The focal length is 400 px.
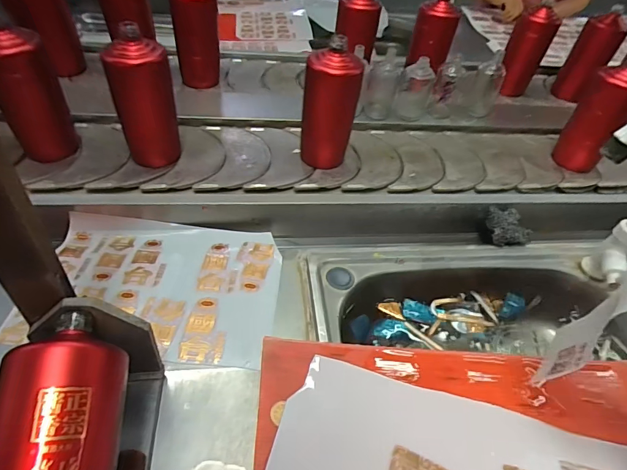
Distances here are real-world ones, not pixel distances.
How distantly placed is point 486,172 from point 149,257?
566 millimetres

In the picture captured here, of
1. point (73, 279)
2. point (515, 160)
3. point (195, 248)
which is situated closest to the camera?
point (73, 279)

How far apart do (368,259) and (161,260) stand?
280 mm

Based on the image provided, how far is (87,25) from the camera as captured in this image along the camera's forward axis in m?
1.01

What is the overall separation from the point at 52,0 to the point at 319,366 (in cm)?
79.7

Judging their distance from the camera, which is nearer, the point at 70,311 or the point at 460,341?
the point at 70,311

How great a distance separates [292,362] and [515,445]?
9.48 inches

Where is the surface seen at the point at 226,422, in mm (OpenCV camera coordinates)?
(-85, 183, 392)

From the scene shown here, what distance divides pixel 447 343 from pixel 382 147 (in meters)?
0.36

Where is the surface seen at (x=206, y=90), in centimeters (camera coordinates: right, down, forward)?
(-21.7, -29.3, 81.3)

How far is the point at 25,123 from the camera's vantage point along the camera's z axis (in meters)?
0.57

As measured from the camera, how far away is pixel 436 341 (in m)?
0.53

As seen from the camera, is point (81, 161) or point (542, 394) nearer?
point (542, 394)

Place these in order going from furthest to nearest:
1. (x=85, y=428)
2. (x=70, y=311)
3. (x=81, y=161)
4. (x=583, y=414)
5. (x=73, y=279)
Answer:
(x=81, y=161) > (x=73, y=279) > (x=583, y=414) > (x=70, y=311) > (x=85, y=428)

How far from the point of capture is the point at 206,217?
57.0 cm

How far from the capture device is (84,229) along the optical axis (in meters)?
0.56

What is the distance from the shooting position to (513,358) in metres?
0.48

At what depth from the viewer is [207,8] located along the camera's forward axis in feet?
2.35

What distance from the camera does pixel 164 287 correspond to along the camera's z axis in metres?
0.50

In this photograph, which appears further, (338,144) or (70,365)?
(338,144)

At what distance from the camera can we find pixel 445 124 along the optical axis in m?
0.77

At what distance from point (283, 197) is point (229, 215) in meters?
0.09

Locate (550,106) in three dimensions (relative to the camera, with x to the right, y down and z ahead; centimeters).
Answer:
(52.7, -28.5, 89.2)
